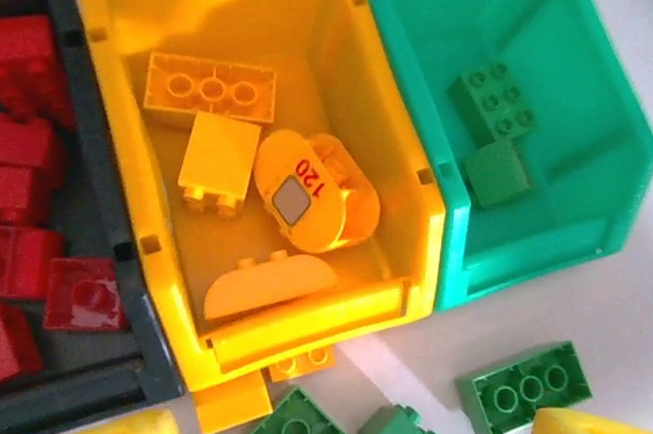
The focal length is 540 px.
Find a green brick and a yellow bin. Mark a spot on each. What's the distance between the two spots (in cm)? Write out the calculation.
Green brick: at (501, 396), depth ≈ 28.0 cm
Yellow bin: at (284, 8), depth ≈ 26.9 cm
Offset across the image ≈ 22.9 cm
Depth offset = 28.0 − 26.9 = 1.1 cm
Distance = √(offset across the image² + depth offset²) = √(22.9² + 1.1²) = 22.9 cm
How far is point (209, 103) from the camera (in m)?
0.272
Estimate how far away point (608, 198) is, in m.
0.286
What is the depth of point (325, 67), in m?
0.285
